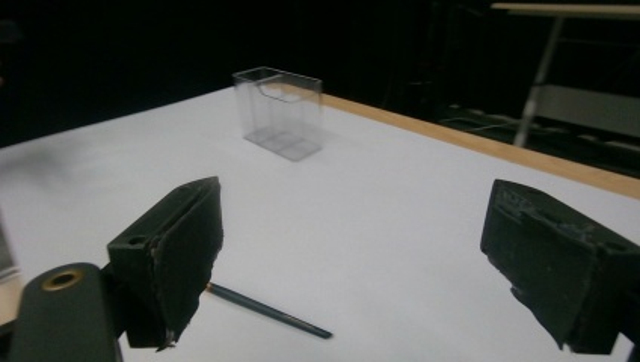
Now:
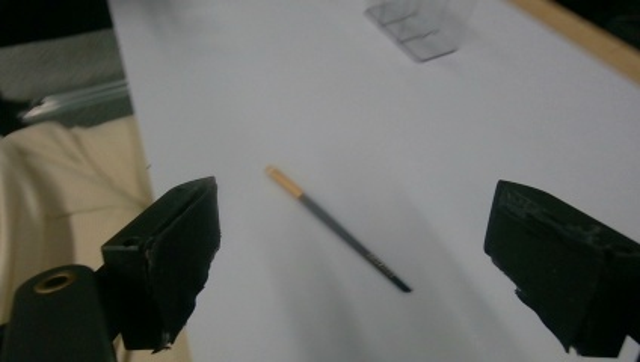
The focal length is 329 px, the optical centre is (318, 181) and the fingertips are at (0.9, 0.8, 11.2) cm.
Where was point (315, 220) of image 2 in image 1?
[228, 304]
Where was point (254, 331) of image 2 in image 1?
out of view
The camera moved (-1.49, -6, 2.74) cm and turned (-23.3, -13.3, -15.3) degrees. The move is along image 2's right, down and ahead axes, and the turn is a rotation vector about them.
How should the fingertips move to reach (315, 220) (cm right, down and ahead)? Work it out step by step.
In image 1: (228, 304)
Lens distortion: small
Without the rotation = (228, 304) rotated by (23.3, 13.3, 15.3) degrees = (300, 148)
Shift in y = 148 - 220 = -72 px
Pixels from centre = 148 - 181 = -33 px
Depth = (focal length * move down - pixels from centre * move ahead) / shift = (329 * (-6) - (-33) * 2.74) / (-72) = (-1974 - (-90.42)) / (-72) = -1883.58 / (-72) = 26.2 cm
Right of the camera = (x - centre x) * depth / focal length = (315 - 318) * 26.2 / 329 = -0.2 cm
Down from the camera = (y - centre y) * depth / focal length = (220 - 181) * 26.2 / 329 = 3.1 cm
Offset = (right, down, depth) - fingertips = (-0.2, 3.1, 26.2) - (0.9, 0.8, 11.2) = (-1.1, 2.3, 15.0) cm
Between the fingers? no
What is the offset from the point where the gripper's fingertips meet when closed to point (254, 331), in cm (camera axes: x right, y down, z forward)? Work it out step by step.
In image 1: out of view, so can't triangulate
Estimated depth ≈ 21.4 cm
Right of the camera = (x - centre x) * depth / focal length = (254 - 318) * 21.4 / 329 = -4.2 cm
Down from the camera = (y - centre y) * depth / focal length = (331 - 181) * 21.4 / 329 = 9.8 cm
Offset = (right, down, depth) - fingertips = (-4.2, 9.8, 21.4) - (0.9, 0.8, 11.2) = (-5.1, 9.0, 10.2) cm
Between the fingers? no
